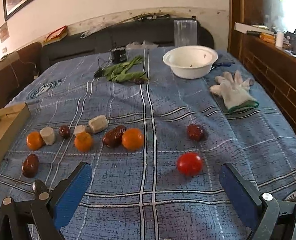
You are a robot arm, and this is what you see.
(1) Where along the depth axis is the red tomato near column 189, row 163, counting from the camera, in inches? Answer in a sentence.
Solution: The red tomato near column 189, row 163 is at a depth of 7 in.
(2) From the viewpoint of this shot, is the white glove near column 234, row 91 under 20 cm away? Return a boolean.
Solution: false
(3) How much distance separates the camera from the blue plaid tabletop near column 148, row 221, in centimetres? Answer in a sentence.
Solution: The blue plaid tabletop near column 148, row 221 is at a depth of 14 cm.
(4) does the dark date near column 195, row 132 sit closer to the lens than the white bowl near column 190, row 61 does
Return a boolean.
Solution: true
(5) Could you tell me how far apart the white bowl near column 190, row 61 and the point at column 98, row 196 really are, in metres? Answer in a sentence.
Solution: Measured in 3D, the distance from the white bowl near column 190, row 61 to the point at column 98, row 196 is 0.42 m.
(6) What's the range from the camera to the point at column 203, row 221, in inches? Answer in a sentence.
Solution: The distance from the camera to the point at column 203, row 221 is 5 in.
